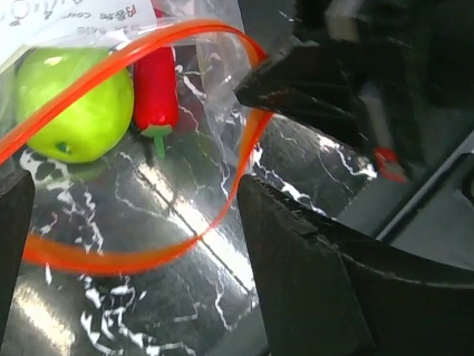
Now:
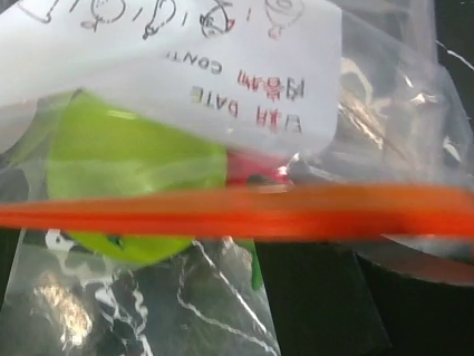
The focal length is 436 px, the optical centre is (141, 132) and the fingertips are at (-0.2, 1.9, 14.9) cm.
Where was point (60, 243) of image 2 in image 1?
[31, 163]
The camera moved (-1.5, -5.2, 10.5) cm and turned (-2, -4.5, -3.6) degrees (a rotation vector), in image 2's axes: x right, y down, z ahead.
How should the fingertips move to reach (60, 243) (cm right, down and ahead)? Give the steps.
Same point in image 1: (31, 163)
Lens distortion: small
With the camera's turn undone = (31, 163) rotated by (2, 4.5, 3.6) degrees = (66, 142)
Parallax in y = 142 - 243 = -101 px
Pixels from centre = 142 - 132 = 10 px
Depth = (focal length × move down - pixels from centre × move ahead) / parallax = (436 × (-5.2) - 10 × 10.5) / (-101) = (-2267.2 - 105) / (-101) = -2372.2 / (-101) = 23.5 cm
Right of the camera = (x - centre x) × depth / focal length = (60 - 141) × 23.5 / 436 = -4.4 cm
Down from the camera = (y - centre y) × depth / focal length = (243 - 132) × 23.5 / 436 = 6.0 cm
From the fingertips = (right, down, depth) - fingertips = (-4.4, 6.0, 23.5) - (-0.2, 1.9, 14.9) = (-4.2, 4.1, 8.6) cm
Would the fingertips close on that exact spot? no
